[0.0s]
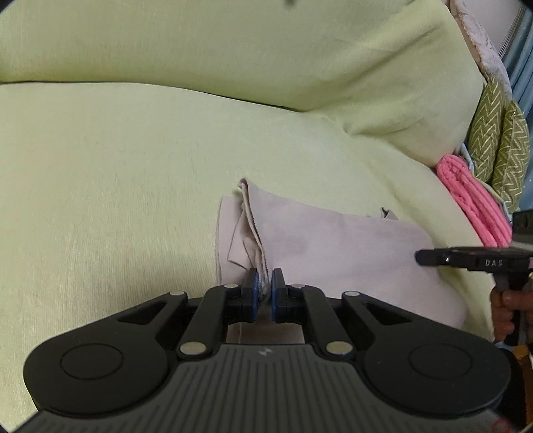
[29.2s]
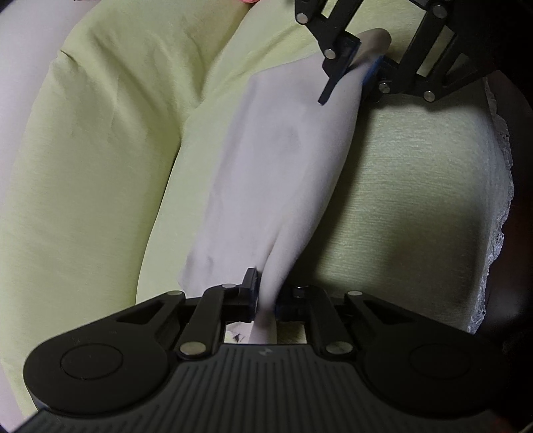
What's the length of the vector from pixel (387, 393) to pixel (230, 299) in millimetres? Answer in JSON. {"result_mm": 73}
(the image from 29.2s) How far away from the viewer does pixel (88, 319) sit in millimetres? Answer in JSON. {"result_mm": 507}
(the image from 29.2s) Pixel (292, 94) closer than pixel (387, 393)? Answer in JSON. {"result": false}
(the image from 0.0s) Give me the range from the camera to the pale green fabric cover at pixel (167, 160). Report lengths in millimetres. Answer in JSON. {"result_mm": 193}
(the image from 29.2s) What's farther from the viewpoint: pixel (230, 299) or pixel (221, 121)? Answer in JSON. {"result": "pixel (221, 121)"}
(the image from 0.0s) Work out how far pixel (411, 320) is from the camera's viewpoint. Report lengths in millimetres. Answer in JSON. {"result_mm": 68}
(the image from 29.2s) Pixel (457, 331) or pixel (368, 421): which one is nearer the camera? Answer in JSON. {"result": "pixel (368, 421)"}
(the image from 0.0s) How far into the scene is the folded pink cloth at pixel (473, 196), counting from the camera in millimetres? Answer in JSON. {"result_mm": 553}
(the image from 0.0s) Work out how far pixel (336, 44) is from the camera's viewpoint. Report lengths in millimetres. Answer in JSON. {"result_mm": 381}
